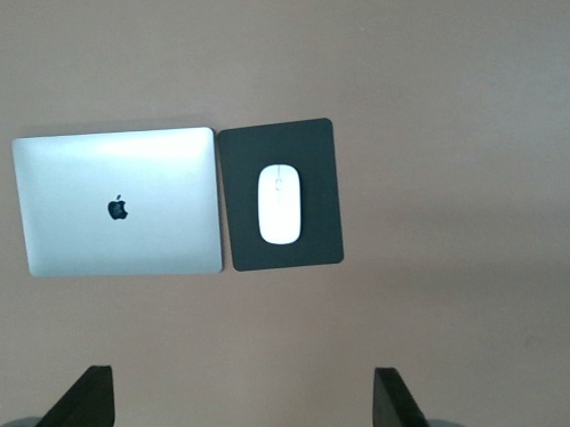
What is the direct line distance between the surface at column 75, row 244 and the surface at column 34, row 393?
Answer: About 10.6 inches
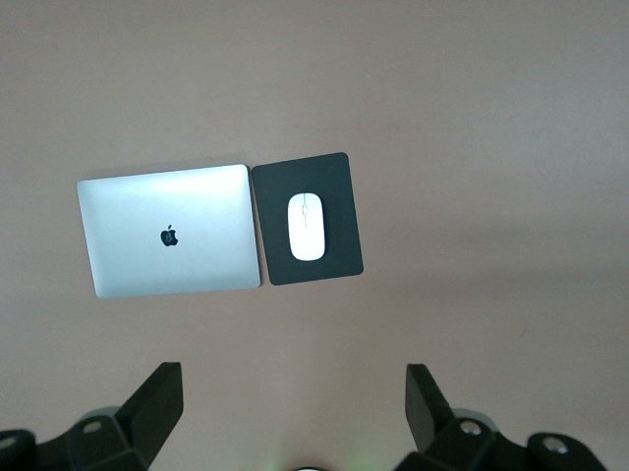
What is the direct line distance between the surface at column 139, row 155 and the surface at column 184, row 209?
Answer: About 4.8 inches
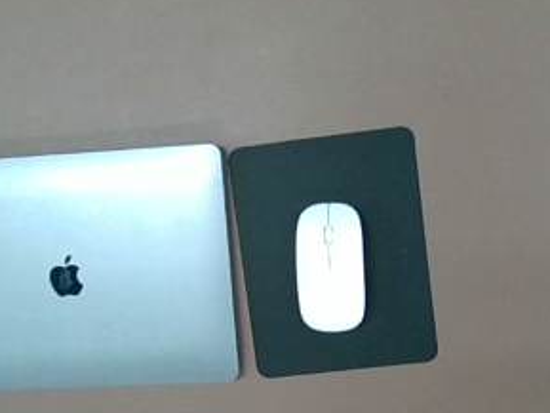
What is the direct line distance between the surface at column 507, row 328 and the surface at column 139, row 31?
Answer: About 16.3 inches
